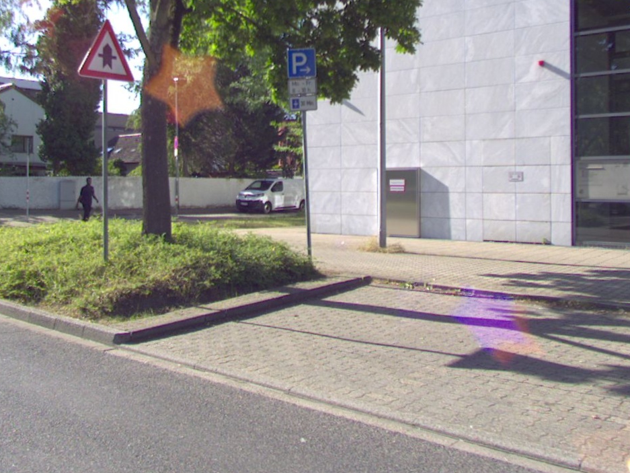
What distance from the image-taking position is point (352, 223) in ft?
58.2

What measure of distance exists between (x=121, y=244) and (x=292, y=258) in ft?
7.82

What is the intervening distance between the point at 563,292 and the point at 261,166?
3885 centimetres

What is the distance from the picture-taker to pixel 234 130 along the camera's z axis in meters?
41.5

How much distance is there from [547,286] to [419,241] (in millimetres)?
6997

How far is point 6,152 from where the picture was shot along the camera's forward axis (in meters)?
46.3

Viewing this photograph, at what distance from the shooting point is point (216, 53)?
13.1 metres

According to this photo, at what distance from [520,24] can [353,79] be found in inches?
237

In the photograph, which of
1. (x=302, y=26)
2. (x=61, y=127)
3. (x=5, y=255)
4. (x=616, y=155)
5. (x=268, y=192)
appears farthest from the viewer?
(x=268, y=192)

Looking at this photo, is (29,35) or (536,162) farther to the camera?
(29,35)

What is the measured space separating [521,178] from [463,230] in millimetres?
1777

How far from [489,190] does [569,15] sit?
13.0 feet

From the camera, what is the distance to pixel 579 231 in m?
14.8

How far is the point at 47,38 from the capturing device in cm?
3051

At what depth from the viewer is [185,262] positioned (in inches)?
334

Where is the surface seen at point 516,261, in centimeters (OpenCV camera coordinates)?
(341, 39, 1198)

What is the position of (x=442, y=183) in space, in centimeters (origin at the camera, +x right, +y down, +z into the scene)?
(298, -125, 1623)

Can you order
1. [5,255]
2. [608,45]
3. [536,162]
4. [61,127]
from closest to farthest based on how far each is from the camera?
[5,255]
[536,162]
[608,45]
[61,127]

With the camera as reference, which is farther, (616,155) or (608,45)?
(608,45)

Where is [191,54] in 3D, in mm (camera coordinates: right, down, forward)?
(-4910, -6969, 25757)

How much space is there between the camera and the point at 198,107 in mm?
39459

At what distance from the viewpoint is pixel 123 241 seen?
896 cm

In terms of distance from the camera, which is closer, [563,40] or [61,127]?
[563,40]
